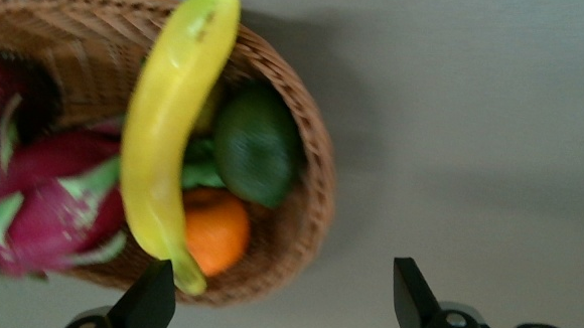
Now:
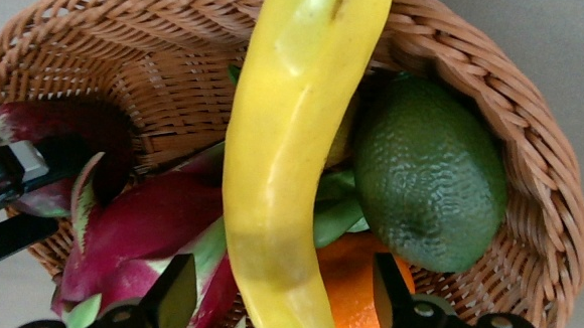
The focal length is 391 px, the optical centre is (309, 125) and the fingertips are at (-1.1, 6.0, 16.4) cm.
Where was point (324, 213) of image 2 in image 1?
[191, 165]
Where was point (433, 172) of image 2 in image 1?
[255, 138]
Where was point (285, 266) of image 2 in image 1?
[157, 185]
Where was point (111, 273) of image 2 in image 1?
[28, 189]
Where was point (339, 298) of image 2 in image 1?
[195, 221]
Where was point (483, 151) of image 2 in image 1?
[286, 131]
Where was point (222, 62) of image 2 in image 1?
[137, 55]
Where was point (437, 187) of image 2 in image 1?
[256, 147]
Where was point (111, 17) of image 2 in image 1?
[61, 10]
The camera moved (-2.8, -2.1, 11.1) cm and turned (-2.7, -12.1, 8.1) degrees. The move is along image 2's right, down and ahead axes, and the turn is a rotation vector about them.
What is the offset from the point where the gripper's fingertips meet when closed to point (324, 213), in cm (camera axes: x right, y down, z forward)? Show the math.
Same point in image 1: (191, 165)
Lens distortion: small
Without the rotation = (191, 165) rotated by (2.7, 12.1, -8.1) degrees = (282, 155)
Parallax in y = 155 - 213 = -58 px
Pixels from centre = 155 - 125 = 30 px
Depth = (focal length · move down - pixels from centre · move ahead) / parallax = (391 · (-2.1) - 30 · 11.1) / (-58) = (-821.1 - 333) / (-58) = -1154.1 / (-58) = 19.9 cm
Right of the camera = (x - centre x) · depth / focal length = (324 - 309) · 19.9 / 391 = 0.8 cm
Down from the camera = (y - centre y) · depth / focal length = (213 - 125) · 19.9 / 391 = 4.5 cm
Offset = (right, down, depth) - fingertips = (0.8, 4.5, 19.9) - (-1.1, 6.0, 16.4) = (1.9, -1.5, 3.5) cm
Is that point where the fingertips would close? no
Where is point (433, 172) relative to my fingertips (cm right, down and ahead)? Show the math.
Same point in image 1: (255, 138)
Lens distortion: small
Without the rotation = (255, 138) rotated by (2.7, 12.1, -8.1) degrees = (339, 121)
Parallax in x = 339 - 433 = -94 px
Pixels from centre = 339 - 309 = 30 px
Depth = (focal length · move right - pixels from centre · move ahead) / parallax = (391 · (-2.8) - 30 · 11.1) / (-94) = (-1094.8 - 333) / (-94) = -1427.8 / (-94) = 15.2 cm
Right of the camera = (x - centre x) · depth / focal length = (433 - 309) · 15.2 / 391 = 4.8 cm
Down from the camera = (y - centre y) · depth / focal length = (172 - 125) · 15.2 / 391 = 1.8 cm
Offset = (right, down, depth) - fingertips = (4.8, 1.8, 15.2) - (-1.1, 6.0, 16.4) = (5.9, -4.2, -1.2) cm
Is that point where the fingertips would close? no
